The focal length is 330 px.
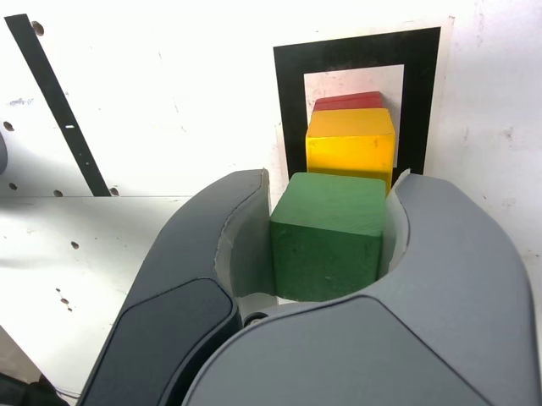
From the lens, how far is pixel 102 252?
0.354 m

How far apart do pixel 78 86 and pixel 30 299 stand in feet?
1.102

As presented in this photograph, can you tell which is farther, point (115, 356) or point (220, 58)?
point (220, 58)

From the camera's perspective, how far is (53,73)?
0.249 metres

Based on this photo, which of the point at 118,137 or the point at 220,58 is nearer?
the point at 220,58

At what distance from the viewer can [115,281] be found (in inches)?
14.88

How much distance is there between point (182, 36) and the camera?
0.709 ft

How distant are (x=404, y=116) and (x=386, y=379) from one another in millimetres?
199

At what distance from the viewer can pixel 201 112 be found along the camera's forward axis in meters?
0.243

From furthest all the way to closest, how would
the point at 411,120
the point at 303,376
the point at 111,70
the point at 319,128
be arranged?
the point at 111,70
the point at 411,120
the point at 319,128
the point at 303,376

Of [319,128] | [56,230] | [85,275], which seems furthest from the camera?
[85,275]

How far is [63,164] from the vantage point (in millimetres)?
297

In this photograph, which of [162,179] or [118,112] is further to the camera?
[162,179]

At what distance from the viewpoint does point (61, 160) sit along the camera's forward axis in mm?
295

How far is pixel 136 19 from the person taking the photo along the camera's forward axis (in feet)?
0.707

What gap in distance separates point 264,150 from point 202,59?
0.076 meters

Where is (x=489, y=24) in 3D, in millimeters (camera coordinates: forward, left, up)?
(181, -122, 99)

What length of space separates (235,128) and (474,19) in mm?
159

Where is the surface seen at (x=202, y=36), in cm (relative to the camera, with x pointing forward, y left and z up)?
(21.4, 4.3, 10.8)

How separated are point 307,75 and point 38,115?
22.5cm

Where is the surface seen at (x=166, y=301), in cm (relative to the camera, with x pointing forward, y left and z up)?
(7.1, 2.2, -2.1)

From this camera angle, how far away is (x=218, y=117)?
242mm

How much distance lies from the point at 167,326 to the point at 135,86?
222mm
